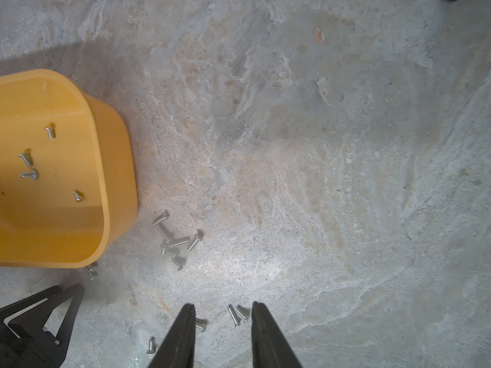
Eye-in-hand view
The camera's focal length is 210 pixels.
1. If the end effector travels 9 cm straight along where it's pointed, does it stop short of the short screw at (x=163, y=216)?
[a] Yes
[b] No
[a] Yes
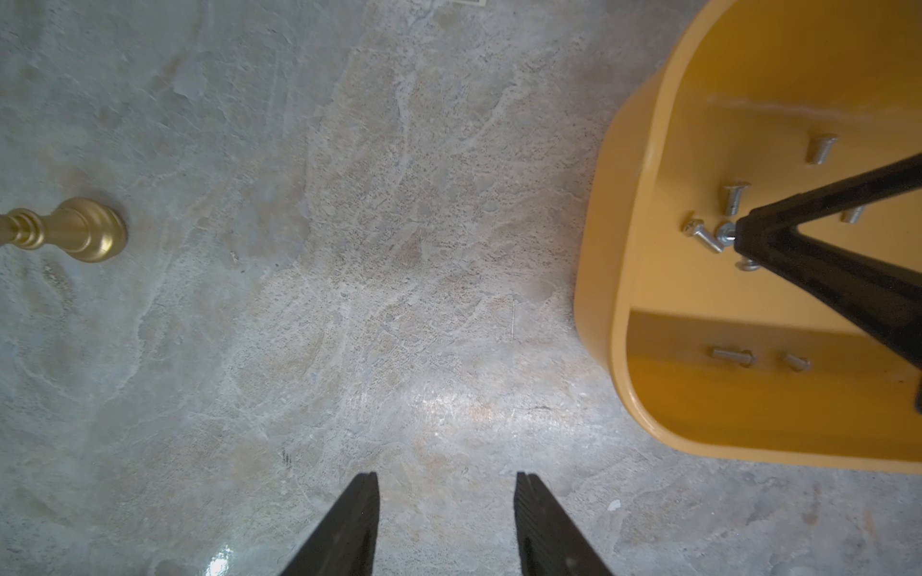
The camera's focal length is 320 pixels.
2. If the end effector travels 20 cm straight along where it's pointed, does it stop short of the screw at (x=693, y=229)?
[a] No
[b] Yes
[a] No
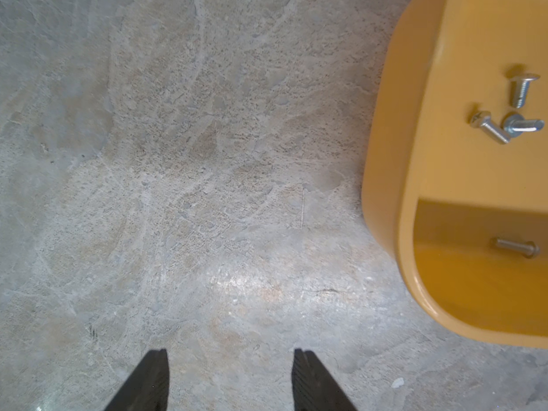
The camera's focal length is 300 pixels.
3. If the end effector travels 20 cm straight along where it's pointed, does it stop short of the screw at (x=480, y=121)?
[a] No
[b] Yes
[a] No
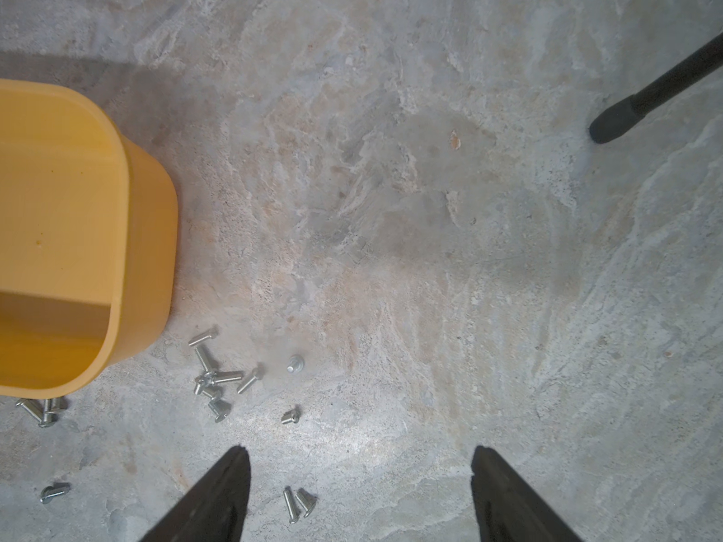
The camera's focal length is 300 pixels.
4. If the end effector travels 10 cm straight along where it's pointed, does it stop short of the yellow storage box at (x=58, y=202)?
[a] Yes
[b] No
[a] Yes
